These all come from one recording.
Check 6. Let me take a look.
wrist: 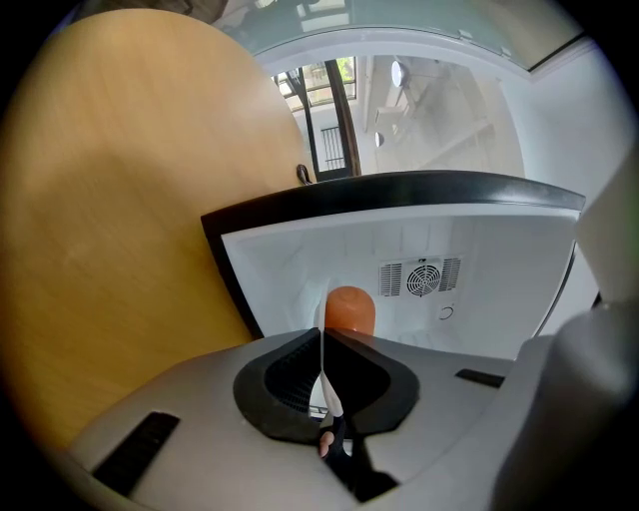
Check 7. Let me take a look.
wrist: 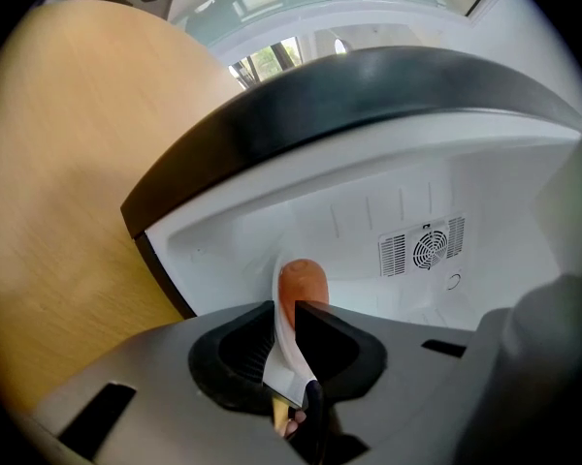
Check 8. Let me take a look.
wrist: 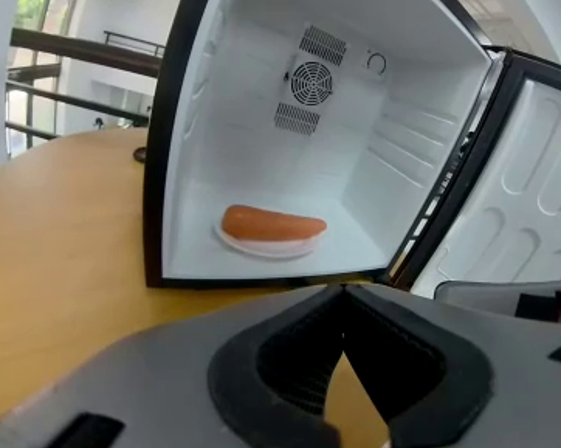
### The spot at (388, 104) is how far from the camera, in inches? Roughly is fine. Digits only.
16

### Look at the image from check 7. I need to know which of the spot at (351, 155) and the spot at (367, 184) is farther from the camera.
spot at (367, 184)

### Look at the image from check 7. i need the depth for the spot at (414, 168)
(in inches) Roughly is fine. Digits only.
7

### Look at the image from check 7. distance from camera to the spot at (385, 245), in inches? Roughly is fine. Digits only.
10

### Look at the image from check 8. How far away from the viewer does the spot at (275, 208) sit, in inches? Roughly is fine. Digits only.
19

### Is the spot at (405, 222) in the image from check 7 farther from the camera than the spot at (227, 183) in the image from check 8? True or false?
False

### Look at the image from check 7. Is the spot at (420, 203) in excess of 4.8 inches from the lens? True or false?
True

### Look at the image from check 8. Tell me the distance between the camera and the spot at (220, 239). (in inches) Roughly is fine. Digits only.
14

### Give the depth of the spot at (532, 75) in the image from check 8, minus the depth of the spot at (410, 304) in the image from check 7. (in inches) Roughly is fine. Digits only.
-5

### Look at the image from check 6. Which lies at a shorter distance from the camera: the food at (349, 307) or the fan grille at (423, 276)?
food

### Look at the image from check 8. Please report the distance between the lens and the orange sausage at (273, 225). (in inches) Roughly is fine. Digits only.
15

